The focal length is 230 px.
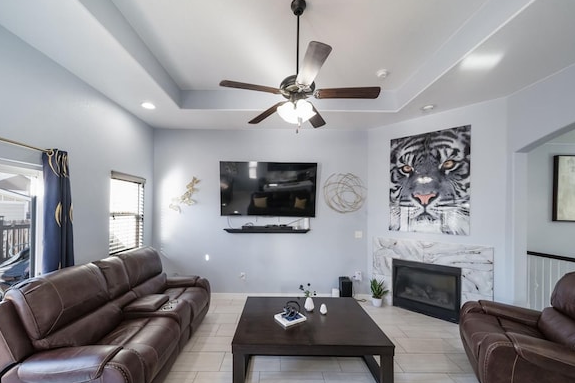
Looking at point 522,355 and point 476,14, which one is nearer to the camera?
point 522,355

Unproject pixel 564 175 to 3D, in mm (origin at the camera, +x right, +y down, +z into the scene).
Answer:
(4522, -248, 3940)

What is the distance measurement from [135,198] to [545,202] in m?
6.74

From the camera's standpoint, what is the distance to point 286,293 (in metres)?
3.92

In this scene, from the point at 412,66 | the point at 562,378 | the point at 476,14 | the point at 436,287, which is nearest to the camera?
the point at 562,378

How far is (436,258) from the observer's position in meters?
3.41

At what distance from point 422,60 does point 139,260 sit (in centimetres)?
405

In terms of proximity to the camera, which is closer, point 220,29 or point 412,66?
point 220,29

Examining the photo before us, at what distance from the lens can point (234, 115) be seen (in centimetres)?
339

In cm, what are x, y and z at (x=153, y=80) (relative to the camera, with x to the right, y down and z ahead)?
(-145, -119, 248)

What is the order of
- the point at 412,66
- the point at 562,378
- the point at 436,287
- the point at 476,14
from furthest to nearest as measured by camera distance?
the point at 436,287
the point at 412,66
the point at 476,14
the point at 562,378

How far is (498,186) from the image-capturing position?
9.95 ft

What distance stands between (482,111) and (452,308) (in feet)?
8.90

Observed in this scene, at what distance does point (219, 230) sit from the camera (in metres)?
3.97

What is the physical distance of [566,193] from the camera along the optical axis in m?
3.92

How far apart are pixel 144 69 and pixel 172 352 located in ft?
8.96

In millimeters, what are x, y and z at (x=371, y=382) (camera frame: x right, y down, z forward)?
(751, 1730, 2040)

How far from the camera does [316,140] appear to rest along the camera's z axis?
13.4 feet

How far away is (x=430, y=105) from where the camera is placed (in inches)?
124

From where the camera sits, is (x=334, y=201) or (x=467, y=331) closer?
(x=467, y=331)

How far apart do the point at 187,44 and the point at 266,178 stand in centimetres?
211

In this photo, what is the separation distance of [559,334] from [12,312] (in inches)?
160

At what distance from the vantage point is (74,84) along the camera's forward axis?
94.2 inches
